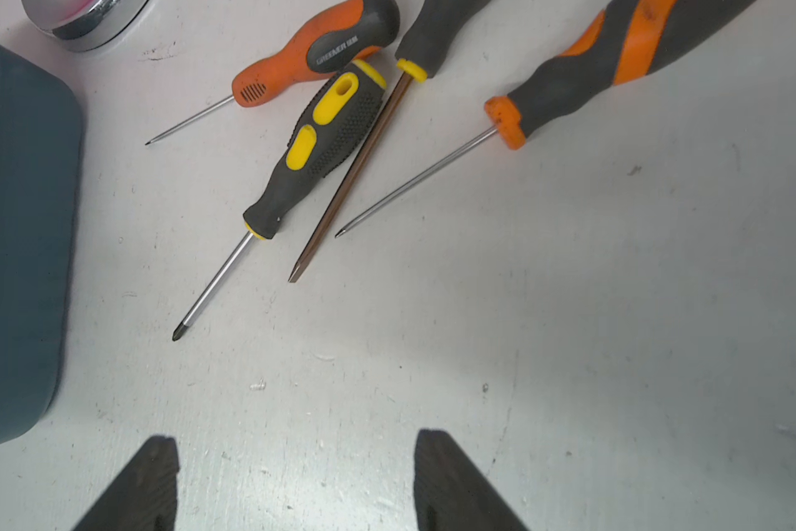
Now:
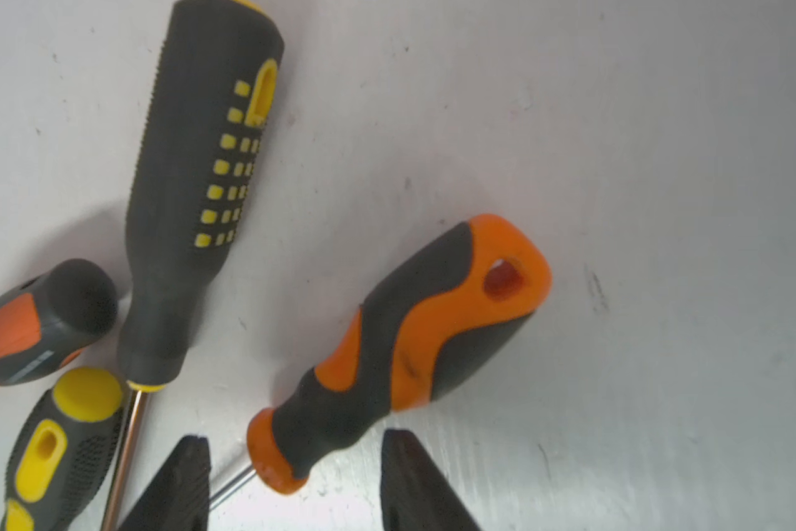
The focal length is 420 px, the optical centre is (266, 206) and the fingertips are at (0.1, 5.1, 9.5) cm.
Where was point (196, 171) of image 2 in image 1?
out of view
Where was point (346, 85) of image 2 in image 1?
out of view
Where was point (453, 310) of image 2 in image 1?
out of view
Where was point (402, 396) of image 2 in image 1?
[630, 55]
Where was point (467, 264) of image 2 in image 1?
out of view
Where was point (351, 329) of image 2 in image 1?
[595, 19]
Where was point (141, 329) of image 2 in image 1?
[431, 19]
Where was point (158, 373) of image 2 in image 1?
[429, 59]
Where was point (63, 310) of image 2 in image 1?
[379, 4]
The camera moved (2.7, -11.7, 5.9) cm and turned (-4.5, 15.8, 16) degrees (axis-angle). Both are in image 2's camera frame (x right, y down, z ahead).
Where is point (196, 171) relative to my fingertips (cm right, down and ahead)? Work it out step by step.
Same point in image 1: out of view, so can't triangulate
Depth by eye ~ 9.2 cm
Right of the camera = (x - centre x) * depth / focal length = (196 - 266) * 9.2 / 420 = -1.5 cm
Down from the camera = (y - centre y) * depth / focal length = (171 - 206) * 9.2 / 420 = -0.8 cm
From the fingertips = (right, down, depth) - fingertips = (-1.5, -0.8, 9.2) - (0.1, 5.1, 9.5) = (-1.6, -5.9, -0.3) cm
Between the fingers? no
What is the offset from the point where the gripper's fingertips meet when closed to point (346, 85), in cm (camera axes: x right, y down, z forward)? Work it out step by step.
Same point in image 1: out of view, so can't triangulate
Depth by eye ~ 10.8 cm
Right of the camera ~ 2.1 cm
Down from the camera ~ -2.9 cm
From the fingertips = (right, down, depth) - fingertips = (2.1, -2.9, 10.8) - (0.1, 5.1, 9.5) = (2.0, -8.0, 1.3) cm
Between the fingers? no
